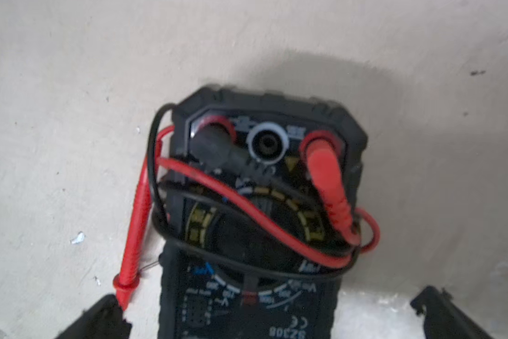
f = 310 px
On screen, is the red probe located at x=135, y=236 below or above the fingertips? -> above
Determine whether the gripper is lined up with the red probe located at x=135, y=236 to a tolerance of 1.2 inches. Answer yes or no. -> no
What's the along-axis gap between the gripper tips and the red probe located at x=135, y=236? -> 51 millimetres
